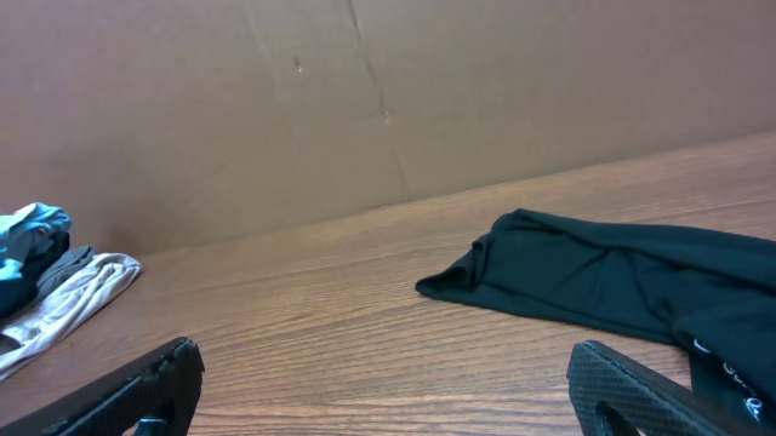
end effector lateral offset to the black garment located at [663, 284] = right 21.9 cm
tool tip to the black garment located at [663, 284] along axis = 18.8 cm
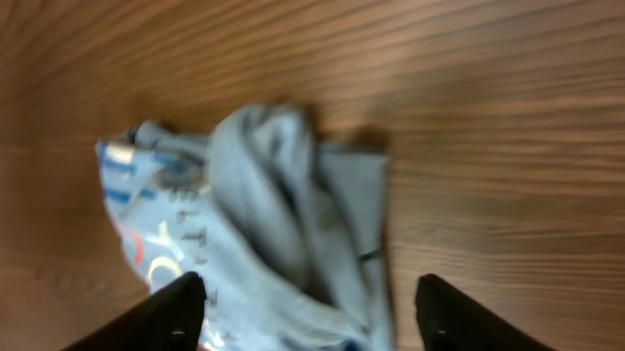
end effector lateral offset to the grey-beige garment located at [244, 205] = left 3.4 cm
tool tip to the grey-beige garment located at [244, 205] along axis = 7.0 cm
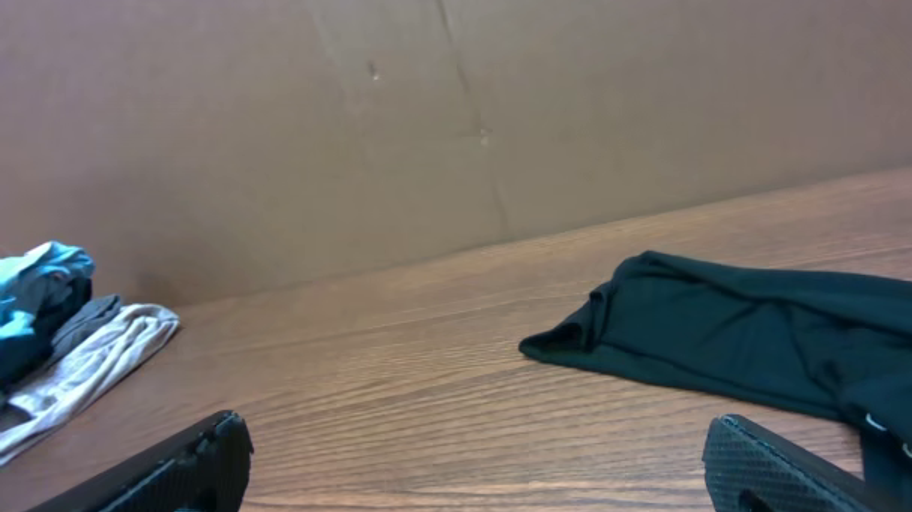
end effector lateral offset to the black garment located at [822, 344] = right 22.0 cm
tool tip to the black garment located at [822, 344] along axis = 18.8 cm
